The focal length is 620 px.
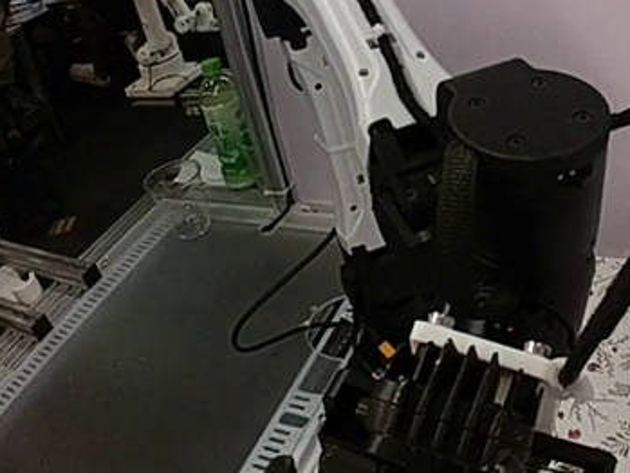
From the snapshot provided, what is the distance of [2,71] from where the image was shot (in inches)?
104.64

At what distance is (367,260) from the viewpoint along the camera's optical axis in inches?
21.34

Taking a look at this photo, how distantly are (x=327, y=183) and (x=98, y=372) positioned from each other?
39.8 cm

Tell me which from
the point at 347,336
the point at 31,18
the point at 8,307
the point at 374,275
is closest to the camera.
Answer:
the point at 374,275

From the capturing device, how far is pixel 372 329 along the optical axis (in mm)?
616

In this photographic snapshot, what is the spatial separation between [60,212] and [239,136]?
2147mm

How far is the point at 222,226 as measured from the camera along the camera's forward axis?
0.903m

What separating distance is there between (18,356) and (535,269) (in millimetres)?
747

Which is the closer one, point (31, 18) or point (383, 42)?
point (383, 42)

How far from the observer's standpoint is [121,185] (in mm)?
2844

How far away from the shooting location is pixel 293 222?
866 millimetres

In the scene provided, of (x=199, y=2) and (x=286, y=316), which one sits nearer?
(x=286, y=316)

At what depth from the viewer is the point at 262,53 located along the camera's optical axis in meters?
0.764

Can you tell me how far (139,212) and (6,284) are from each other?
0.255 metres

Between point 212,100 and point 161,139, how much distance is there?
93.26 inches

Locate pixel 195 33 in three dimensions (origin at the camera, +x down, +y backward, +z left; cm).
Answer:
(-43.4, -127.4, 26.6)

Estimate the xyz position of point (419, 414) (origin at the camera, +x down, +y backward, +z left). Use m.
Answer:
(0.038, -0.127, -0.022)

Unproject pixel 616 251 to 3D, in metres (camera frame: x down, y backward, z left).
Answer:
(0.026, -0.710, -0.376)

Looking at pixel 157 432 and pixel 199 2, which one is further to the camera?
pixel 199 2

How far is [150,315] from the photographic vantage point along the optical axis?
2.546 ft

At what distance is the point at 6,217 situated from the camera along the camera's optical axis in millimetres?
2825

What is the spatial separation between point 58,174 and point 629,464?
3165 millimetres

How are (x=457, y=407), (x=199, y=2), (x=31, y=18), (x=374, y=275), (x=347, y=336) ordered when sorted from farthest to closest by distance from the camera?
(x=31, y=18) > (x=199, y=2) > (x=347, y=336) > (x=374, y=275) > (x=457, y=407)
